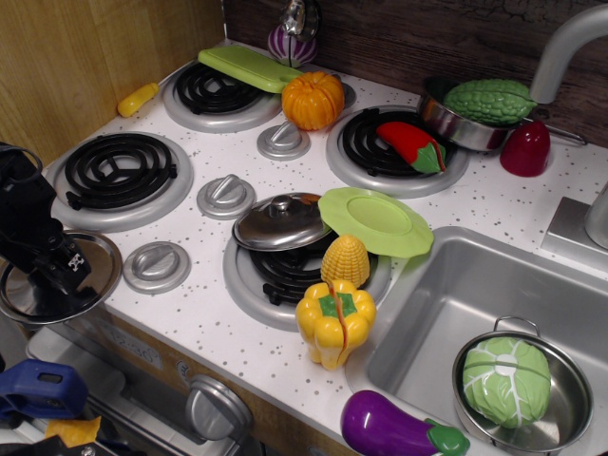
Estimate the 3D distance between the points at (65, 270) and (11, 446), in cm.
16.7
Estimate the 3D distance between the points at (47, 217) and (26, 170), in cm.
3.5
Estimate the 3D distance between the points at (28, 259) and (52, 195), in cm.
7.8
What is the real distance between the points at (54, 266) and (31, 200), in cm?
4.8
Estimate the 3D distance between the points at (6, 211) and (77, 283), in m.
0.082
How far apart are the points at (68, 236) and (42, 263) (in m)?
0.026
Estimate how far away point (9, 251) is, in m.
0.443
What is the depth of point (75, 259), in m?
0.404
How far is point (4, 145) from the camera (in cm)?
38.9
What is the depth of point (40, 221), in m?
0.402
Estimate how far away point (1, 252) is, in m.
0.436
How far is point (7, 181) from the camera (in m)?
0.379
